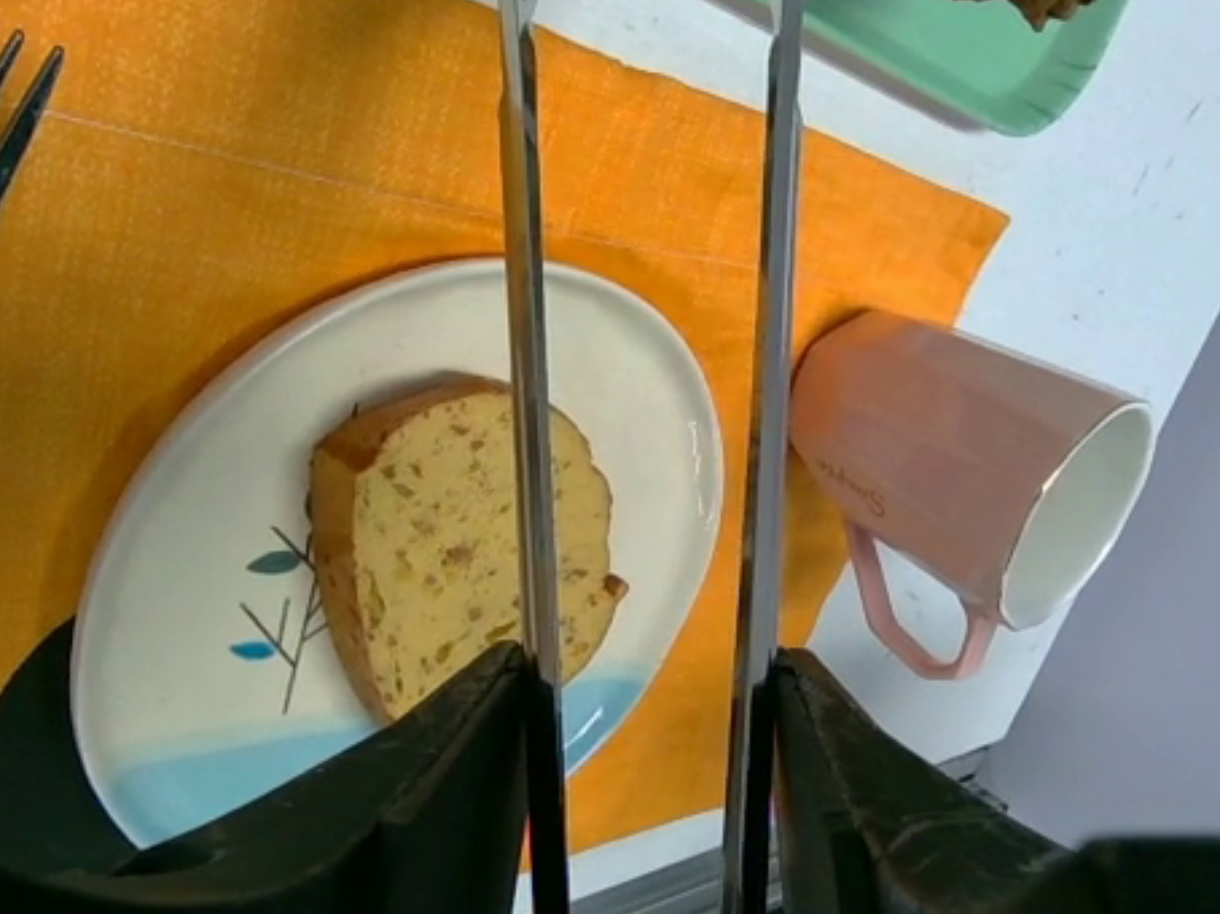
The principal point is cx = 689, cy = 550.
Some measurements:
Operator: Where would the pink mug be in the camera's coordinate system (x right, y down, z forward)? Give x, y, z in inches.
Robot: (3.4, -1.2, 13.0)
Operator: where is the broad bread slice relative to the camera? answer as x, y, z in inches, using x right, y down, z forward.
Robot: (-2.6, -0.6, 10.0)
